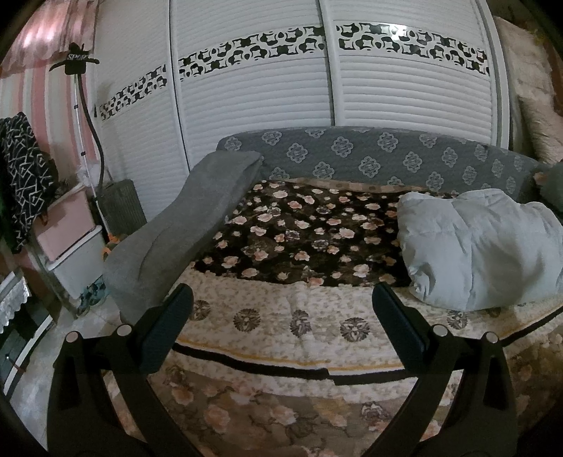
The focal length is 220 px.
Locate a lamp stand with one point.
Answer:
(83,98)

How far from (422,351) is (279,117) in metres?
1.131

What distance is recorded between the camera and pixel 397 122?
876mm

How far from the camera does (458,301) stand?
247 mm

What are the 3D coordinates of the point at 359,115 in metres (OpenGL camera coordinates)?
(0.380, 0.538, -0.913)

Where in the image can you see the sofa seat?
[299,323]

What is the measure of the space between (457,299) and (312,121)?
98.9 centimetres

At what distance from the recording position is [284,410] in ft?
0.552

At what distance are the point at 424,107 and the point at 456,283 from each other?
978 millimetres

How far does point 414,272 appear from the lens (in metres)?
0.286

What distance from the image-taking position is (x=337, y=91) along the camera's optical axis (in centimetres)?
87.5

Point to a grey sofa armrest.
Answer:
(187, 218)

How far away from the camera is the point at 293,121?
3.318 ft

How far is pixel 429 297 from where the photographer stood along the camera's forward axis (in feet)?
0.883

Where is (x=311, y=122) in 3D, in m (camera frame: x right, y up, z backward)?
(0.152, 0.516, -0.995)

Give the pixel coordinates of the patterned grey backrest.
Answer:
[352,155]

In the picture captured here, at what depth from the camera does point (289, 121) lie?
1.017m
